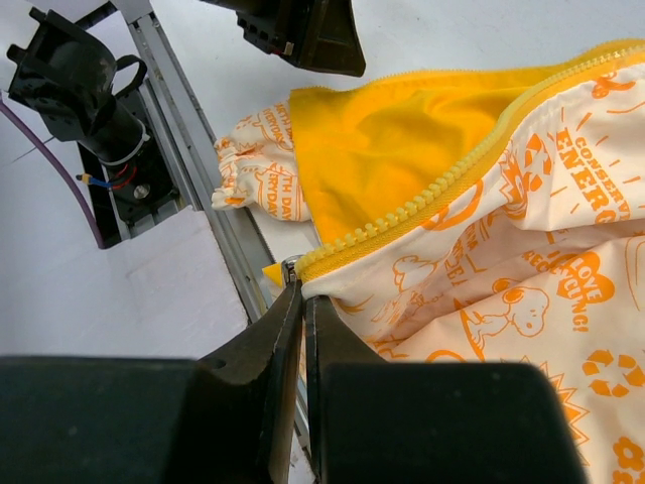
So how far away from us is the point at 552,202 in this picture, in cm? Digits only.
21.1
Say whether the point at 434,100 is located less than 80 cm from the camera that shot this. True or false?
true
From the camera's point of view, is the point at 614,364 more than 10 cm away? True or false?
true
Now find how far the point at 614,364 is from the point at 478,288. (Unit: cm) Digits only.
8.9
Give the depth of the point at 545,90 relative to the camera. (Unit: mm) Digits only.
187
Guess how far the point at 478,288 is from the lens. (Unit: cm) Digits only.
26.7
